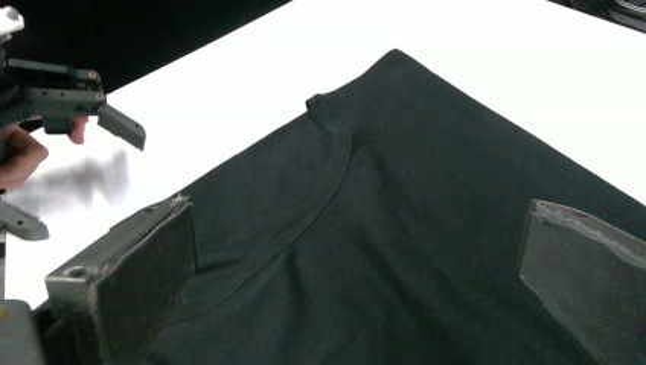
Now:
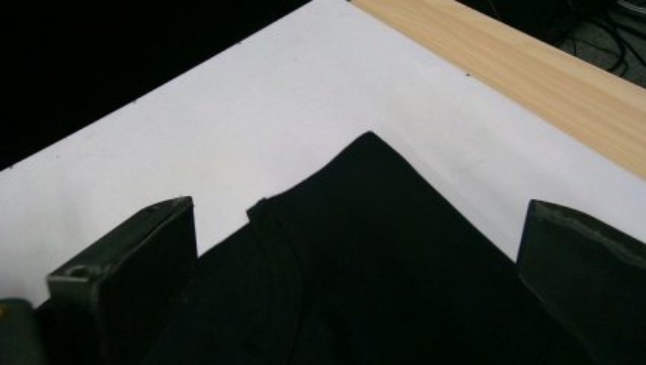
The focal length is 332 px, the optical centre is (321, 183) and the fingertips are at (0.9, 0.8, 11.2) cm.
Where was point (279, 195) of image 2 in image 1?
[329, 92]
